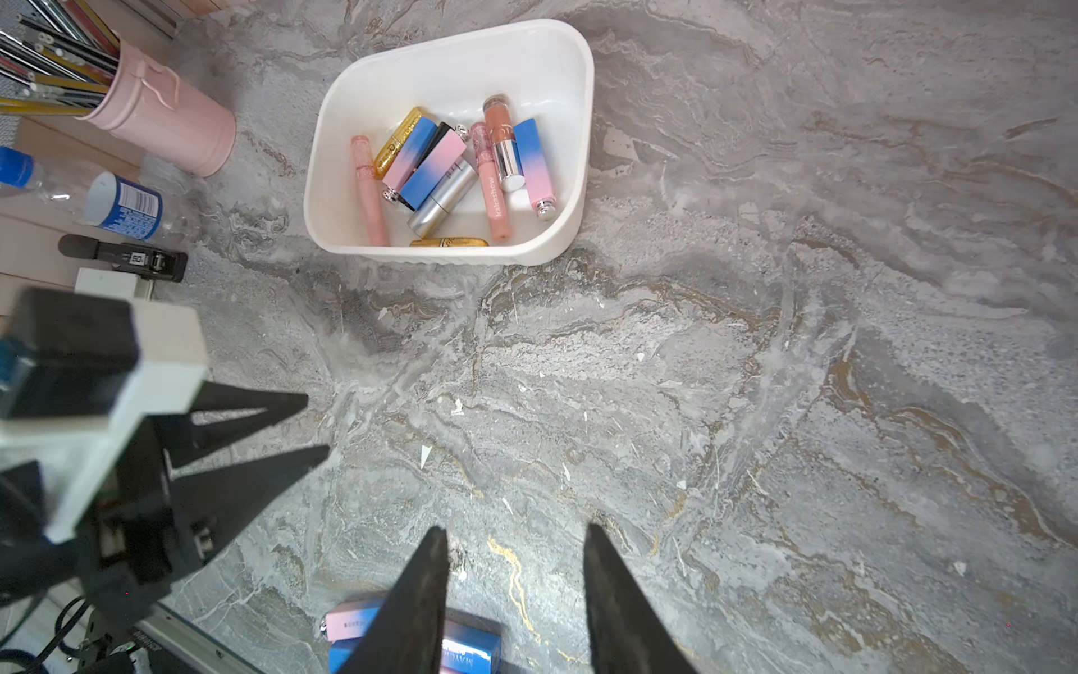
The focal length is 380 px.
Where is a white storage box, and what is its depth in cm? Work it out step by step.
Position in the image: (529, 59)
Opposite edges: (445, 262), (452, 36)
Size in pixels = √((452 − 445)² + (262 − 36)²) = 226 px
Physical size ≈ 18.2 cm
Depth = focal length × physical size / size in pixels = 380 × 18.2 / 226 = 30.6 cm
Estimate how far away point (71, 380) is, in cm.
11.3
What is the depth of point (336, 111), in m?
0.344
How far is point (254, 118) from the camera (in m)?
0.475
